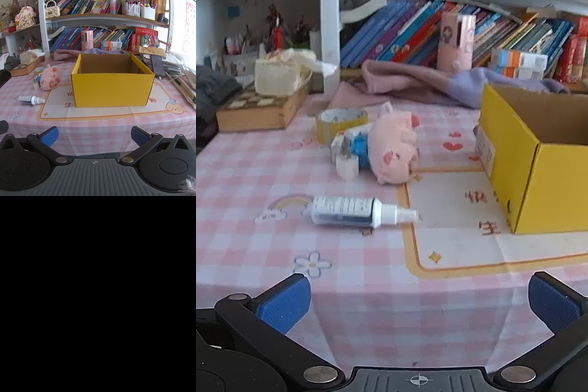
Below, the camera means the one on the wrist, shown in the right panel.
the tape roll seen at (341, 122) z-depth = 53.4 cm.
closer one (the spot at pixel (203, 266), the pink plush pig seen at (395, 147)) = The spot at pixel (203, 266).
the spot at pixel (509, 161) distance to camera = 38.7 cm.
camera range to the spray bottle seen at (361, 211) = 36.7 cm.
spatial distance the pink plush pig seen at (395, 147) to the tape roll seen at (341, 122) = 13.8 cm.
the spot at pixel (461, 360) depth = 38.8 cm.
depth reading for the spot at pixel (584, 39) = 81.3 cm.
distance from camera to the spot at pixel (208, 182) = 46.7 cm.
